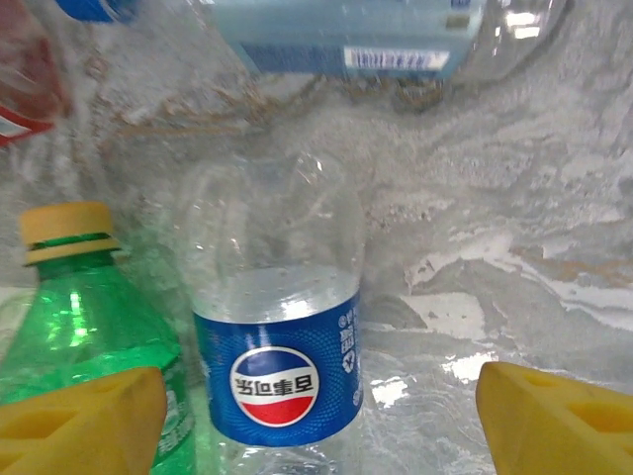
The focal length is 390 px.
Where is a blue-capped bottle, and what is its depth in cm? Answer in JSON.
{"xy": [307, 264], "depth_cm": 12.0}
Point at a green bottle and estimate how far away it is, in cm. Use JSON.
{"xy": [89, 327], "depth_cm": 13.1}
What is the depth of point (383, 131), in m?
0.160
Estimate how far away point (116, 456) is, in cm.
7.3
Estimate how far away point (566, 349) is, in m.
0.159
